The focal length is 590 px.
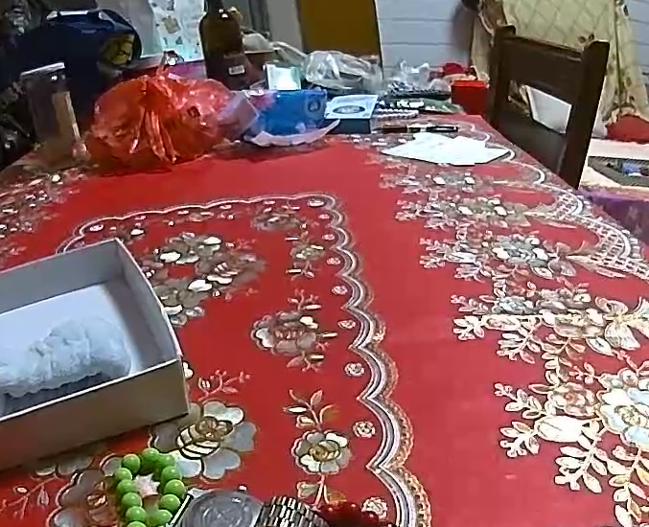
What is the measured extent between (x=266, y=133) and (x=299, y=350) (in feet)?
1.710

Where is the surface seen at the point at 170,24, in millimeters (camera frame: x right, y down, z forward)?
(-287, -518, 1152)

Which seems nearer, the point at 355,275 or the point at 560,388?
the point at 560,388

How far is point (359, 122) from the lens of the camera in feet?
2.988

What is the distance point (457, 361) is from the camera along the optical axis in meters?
0.338

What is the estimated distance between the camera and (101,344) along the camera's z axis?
0.961 ft

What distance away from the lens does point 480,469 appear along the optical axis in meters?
0.257

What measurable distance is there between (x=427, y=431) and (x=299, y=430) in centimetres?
6.4

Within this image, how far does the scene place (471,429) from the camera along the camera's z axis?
28.4 cm

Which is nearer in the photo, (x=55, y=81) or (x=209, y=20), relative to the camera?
(x=55, y=81)

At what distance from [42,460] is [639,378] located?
0.346 metres

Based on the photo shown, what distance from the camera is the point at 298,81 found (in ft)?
3.660

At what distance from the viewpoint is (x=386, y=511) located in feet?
0.773

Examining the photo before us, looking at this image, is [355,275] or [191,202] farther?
[191,202]

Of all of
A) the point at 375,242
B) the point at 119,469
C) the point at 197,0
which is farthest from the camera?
the point at 197,0

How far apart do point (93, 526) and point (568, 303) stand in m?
0.343

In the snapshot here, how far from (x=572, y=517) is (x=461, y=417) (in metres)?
0.081

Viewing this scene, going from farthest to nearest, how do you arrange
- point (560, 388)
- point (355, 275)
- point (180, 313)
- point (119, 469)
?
point (355, 275) > point (180, 313) > point (560, 388) > point (119, 469)

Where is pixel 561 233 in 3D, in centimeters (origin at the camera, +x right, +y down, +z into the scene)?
(22.3, -4.0, 53.0)

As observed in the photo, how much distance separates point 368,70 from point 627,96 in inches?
91.08

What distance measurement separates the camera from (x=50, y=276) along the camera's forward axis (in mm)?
440

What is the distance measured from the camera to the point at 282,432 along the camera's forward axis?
284mm

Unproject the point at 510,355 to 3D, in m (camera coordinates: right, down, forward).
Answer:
(0.113, 0.049, 0.344)
